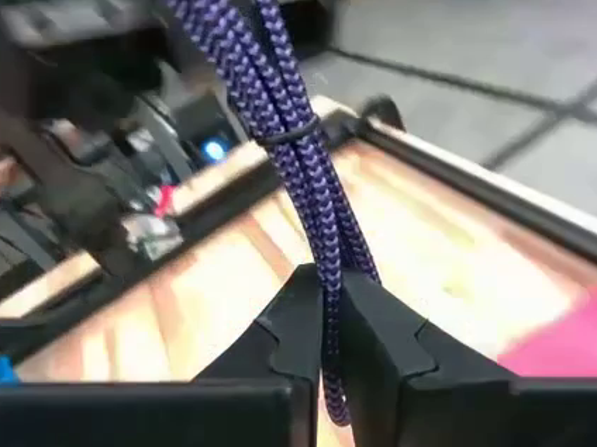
point <501, 35> or point <361, 49> farther away	point <361, 49>
distant one of point <368, 423>, point <499, 80>	point <499, 80>
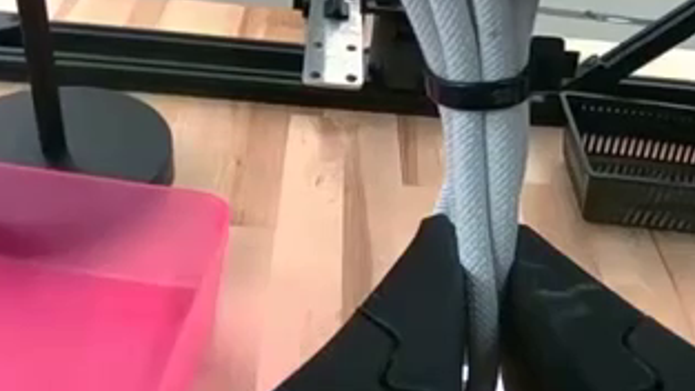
point <605, 194> or point <247, 78> farther away	point <247, 78>
distant one of point <18, 134>, point <383, 114>	point <383, 114>
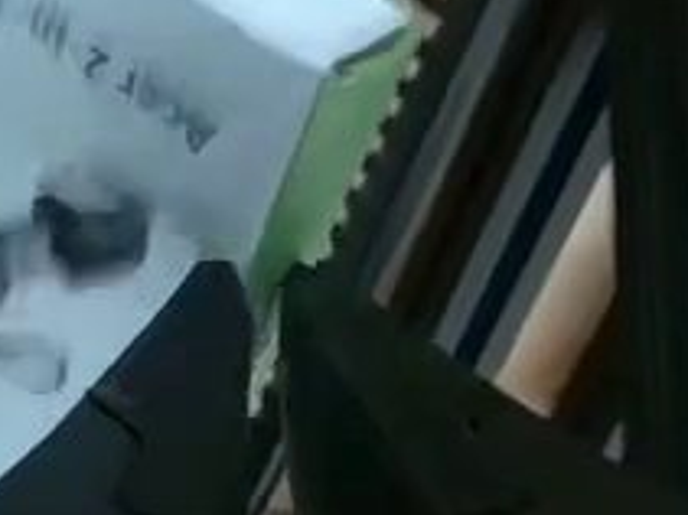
point <70, 145> or point <679, 275> farther away	point <679, 275>
